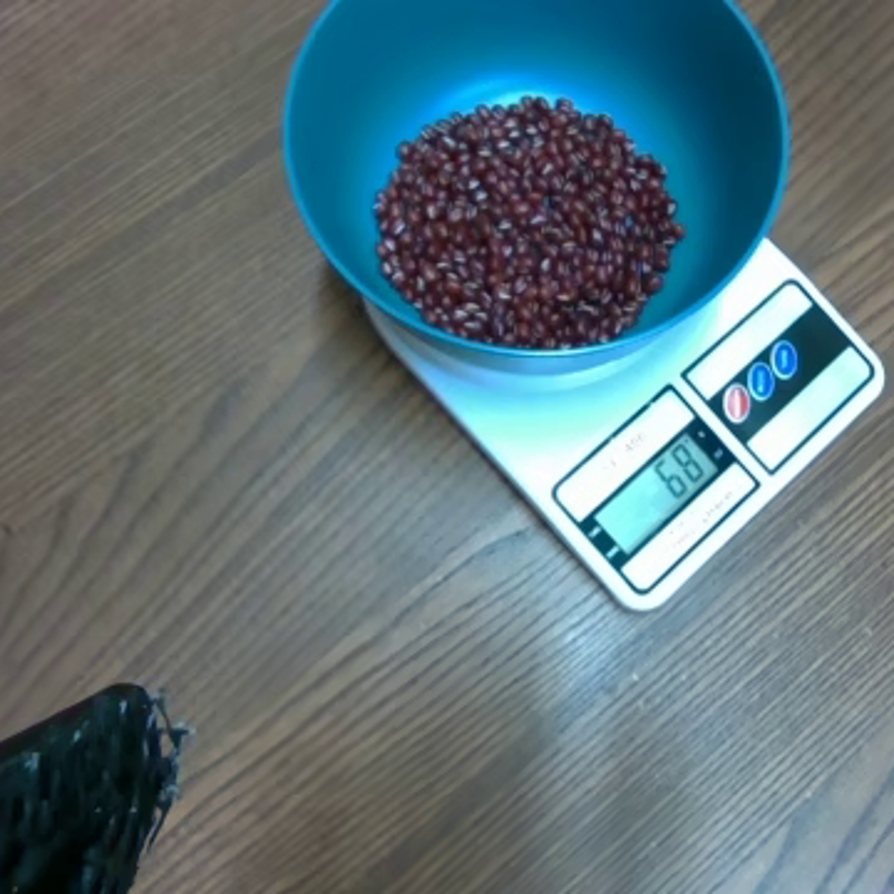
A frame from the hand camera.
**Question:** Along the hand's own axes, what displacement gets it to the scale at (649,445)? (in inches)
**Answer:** right by 1.5 in / down by 2.7 in / forward by 8.7 in

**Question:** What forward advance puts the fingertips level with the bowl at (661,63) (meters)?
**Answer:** ~0.279 m

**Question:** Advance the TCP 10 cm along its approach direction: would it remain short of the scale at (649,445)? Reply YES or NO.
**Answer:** YES

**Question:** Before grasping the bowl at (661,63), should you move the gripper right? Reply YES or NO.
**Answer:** YES

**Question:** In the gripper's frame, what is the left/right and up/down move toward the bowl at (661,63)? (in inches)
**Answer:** right by 1.6 in / up by 2.7 in

